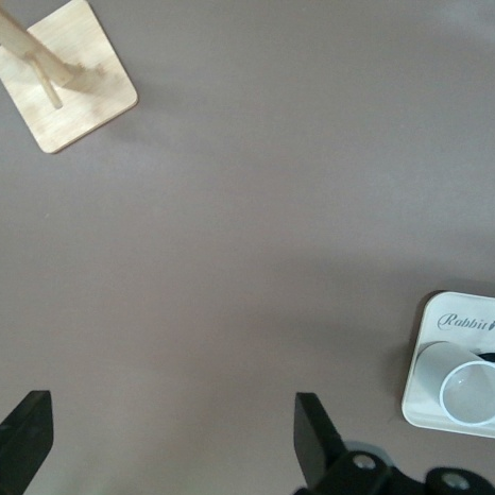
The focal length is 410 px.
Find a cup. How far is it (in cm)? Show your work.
Pixel: (467, 382)
Opposite edges: (456, 422), (471, 351)
Apparent size = sqrt((471 - 456)^2 + (422 - 351)^2) = 73 px
Real size ≈ 9.9 cm
Depth = focal length * real size / apparent size = 410 * 9.9 / 73 = 55.6 cm
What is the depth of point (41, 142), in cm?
59.7
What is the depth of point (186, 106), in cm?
59.0
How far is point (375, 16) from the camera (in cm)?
56.3
